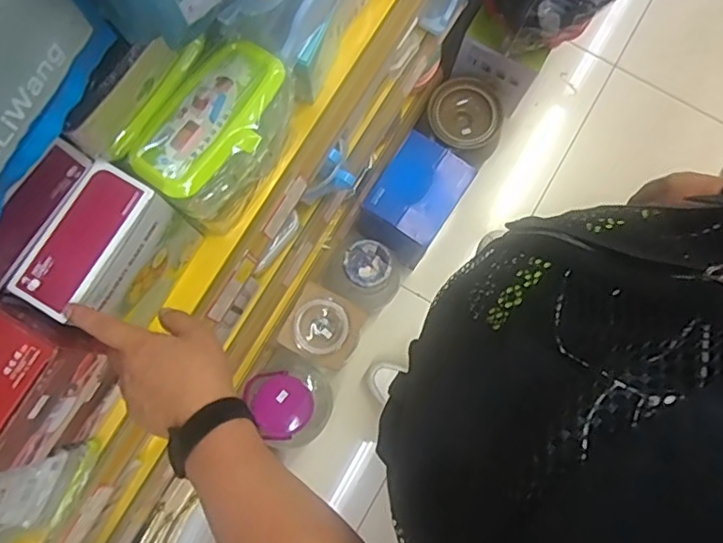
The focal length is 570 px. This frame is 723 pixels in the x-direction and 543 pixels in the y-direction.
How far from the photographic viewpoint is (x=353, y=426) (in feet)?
4.329

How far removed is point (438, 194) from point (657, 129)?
2.458 ft

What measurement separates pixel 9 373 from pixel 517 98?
1280mm

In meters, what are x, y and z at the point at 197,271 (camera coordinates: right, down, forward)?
(-0.195, -0.001, 0.680)

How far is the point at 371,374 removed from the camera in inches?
53.33

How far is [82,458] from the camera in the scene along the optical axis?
62.4 cm

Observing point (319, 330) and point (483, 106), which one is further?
point (483, 106)

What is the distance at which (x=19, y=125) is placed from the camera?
0.331 meters

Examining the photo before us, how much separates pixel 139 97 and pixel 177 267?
0.665 feet

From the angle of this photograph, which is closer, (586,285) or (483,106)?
(586,285)

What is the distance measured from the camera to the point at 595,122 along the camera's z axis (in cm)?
156.2

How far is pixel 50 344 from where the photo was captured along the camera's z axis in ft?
1.493

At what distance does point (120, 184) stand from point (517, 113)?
49.63 inches

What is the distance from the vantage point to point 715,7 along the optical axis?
1.688 meters

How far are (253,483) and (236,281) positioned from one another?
1.158 feet

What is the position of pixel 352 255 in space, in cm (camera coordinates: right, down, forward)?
(-1.9, -3.5, 120.9)

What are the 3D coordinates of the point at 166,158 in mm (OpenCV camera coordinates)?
(-182, -106, 533)

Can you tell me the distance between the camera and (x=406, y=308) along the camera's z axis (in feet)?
4.625

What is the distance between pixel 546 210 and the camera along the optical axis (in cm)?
155.3

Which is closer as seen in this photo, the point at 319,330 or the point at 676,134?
the point at 319,330

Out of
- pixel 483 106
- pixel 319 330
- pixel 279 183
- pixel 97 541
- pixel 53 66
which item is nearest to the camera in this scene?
pixel 53 66

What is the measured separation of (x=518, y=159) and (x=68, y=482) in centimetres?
130.0

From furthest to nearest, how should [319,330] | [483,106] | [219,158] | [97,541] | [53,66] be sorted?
1. [483,106]
2. [319,330]
3. [97,541]
4. [219,158]
5. [53,66]
